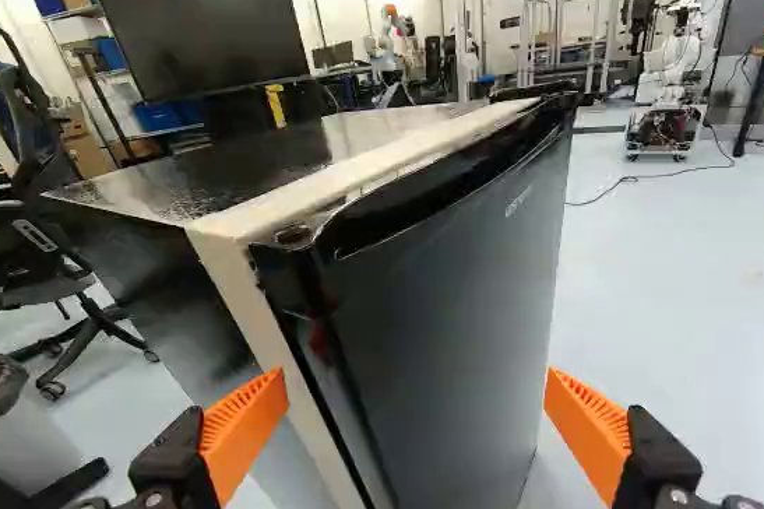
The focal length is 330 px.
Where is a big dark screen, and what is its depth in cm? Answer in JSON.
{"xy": [203, 23], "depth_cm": 242.3}
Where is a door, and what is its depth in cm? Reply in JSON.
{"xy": [447, 315], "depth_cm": 23.6}
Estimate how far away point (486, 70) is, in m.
7.90
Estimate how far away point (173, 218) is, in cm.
17.6
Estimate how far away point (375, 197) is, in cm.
16.8
